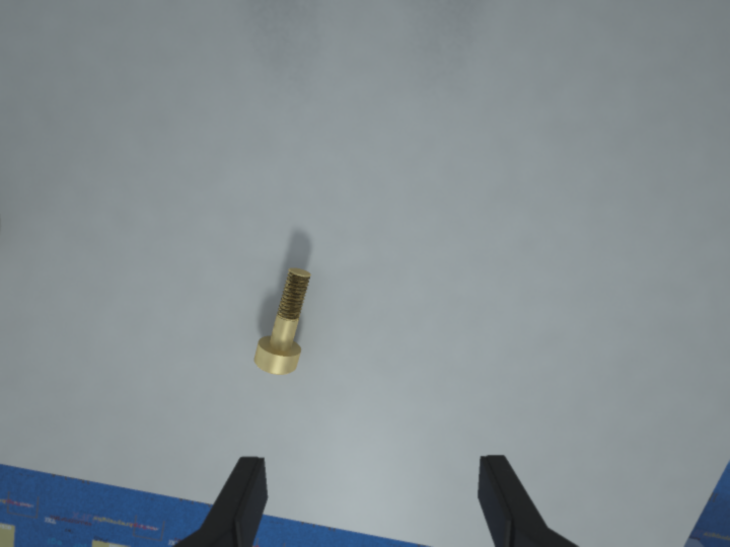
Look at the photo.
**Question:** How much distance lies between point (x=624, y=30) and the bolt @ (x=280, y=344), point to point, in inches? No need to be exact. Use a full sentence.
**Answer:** Taking depth into account, point (x=624, y=30) and the bolt @ (x=280, y=344) are 12 in apart.

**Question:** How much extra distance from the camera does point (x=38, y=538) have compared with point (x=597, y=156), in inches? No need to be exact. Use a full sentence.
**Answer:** Along the depth axis, point (x=38, y=538) lies beyond point (x=597, y=156) by 36 in.

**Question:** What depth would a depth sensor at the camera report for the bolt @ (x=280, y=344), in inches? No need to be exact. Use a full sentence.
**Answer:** From the look of it, the bolt @ (x=280, y=344) is 10 in from the camera.

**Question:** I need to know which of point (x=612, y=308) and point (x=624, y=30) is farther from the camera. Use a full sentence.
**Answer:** Given point (x=612, y=308) and point (x=624, y=30), the farther one from the lens is point (x=612, y=308).

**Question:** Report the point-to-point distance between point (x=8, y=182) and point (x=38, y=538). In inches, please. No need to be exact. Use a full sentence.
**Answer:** The distance separating point (x=8, y=182) and point (x=38, y=538) is roughly 59 in.

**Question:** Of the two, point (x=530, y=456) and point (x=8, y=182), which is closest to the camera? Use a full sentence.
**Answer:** Comparing how far point (x=530, y=456) and point (x=8, y=182) are from the camera, the nearer is point (x=8, y=182).

